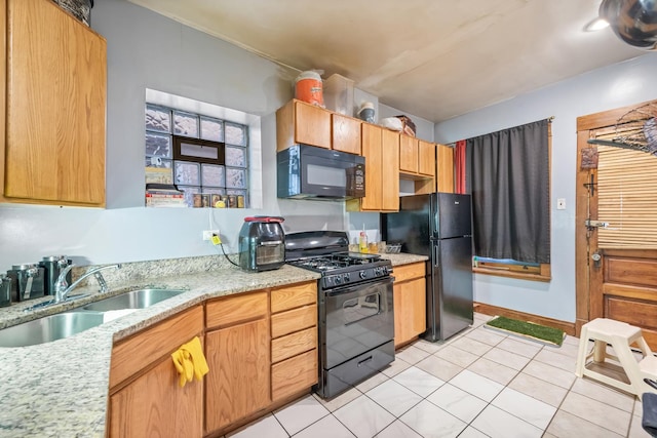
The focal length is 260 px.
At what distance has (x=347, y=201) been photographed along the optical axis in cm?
288

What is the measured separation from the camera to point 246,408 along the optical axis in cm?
161

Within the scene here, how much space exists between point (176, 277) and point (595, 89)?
4.24 meters

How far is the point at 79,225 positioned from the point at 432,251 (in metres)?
2.84

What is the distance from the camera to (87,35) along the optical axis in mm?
1363

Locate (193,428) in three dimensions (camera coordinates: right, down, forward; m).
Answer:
(-0.70, 1.08, 1.36)

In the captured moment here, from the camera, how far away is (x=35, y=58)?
116 centimetres

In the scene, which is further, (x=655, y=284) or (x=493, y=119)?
(x=493, y=119)

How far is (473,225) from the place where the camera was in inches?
138

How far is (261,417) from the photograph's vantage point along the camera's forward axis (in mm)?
1730

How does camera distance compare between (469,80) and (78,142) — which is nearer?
(78,142)

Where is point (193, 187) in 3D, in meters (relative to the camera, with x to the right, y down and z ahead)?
(-1.28, -0.30, 2.49)

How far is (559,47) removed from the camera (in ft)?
7.58

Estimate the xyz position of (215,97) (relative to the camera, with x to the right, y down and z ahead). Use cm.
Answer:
(-91, -97, 212)

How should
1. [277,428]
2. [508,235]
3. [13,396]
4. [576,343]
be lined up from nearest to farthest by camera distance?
[13,396] < [277,428] < [576,343] < [508,235]

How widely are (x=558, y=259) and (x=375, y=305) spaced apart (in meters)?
2.30

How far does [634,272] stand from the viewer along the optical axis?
2461mm

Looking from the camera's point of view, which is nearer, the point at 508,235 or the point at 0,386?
the point at 0,386

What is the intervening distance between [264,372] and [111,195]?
151 centimetres

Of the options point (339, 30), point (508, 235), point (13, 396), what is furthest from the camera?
point (508, 235)

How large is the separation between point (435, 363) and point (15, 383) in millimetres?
2584

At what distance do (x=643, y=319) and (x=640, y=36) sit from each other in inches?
99.6

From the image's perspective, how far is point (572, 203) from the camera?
281 centimetres
